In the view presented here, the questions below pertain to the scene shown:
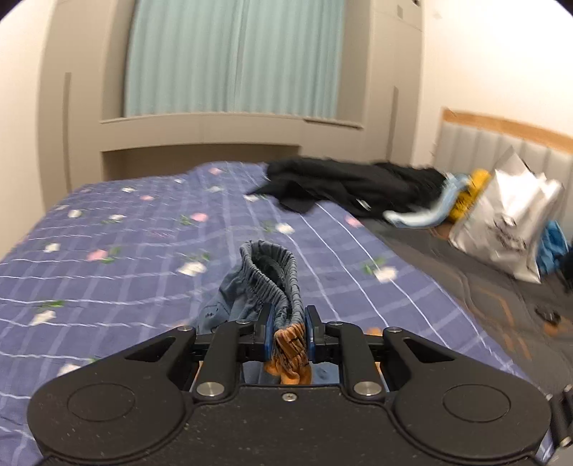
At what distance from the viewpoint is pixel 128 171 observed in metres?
1.60

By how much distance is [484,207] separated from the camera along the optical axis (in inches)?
24.33

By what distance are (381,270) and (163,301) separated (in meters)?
0.38

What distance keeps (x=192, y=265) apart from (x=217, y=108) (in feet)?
6.02

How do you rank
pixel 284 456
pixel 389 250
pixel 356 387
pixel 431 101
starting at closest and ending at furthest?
pixel 284 456 < pixel 356 387 < pixel 389 250 < pixel 431 101

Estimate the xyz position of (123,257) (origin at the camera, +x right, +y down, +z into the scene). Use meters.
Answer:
(-0.332, 0.020, 0.460)

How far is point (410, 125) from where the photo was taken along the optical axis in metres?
1.91

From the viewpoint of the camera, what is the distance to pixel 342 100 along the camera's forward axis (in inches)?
79.47

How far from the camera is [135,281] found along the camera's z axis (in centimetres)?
40.2

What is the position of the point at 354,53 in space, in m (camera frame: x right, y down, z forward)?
(0.524, -1.599, 1.741)

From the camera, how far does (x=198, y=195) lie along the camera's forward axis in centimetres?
85.1

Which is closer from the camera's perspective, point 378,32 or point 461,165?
point 461,165

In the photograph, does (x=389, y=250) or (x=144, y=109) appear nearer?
(x=389, y=250)

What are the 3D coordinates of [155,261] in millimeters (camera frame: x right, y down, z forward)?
(-258, 26, 465)

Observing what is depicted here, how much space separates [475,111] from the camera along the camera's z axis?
1.30 m

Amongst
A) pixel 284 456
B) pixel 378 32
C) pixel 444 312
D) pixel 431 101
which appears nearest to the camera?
pixel 284 456

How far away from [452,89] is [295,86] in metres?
1.27

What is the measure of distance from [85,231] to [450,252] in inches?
39.87

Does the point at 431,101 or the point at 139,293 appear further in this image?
the point at 431,101

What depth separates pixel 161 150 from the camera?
5.245 feet

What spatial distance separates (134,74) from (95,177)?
0.91 meters

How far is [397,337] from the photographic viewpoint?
0.09 meters

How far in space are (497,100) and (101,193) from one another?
7.161 feet
